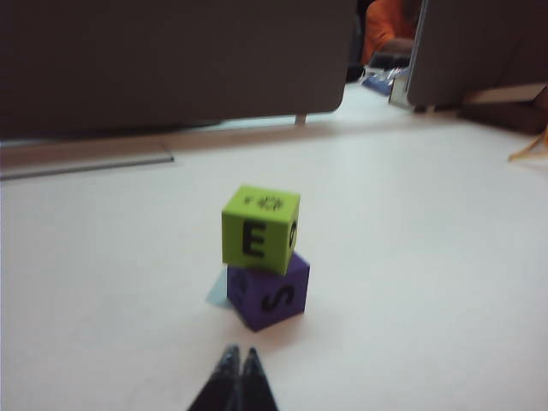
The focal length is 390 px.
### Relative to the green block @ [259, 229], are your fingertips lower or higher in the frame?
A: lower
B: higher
A

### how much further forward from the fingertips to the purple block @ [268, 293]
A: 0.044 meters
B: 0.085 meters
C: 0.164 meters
C

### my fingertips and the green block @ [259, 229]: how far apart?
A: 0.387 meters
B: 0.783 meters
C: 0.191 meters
C

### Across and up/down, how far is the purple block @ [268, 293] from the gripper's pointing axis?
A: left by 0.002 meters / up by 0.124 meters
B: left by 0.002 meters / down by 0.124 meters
B

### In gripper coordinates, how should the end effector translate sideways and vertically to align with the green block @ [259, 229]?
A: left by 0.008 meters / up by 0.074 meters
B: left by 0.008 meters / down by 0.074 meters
B

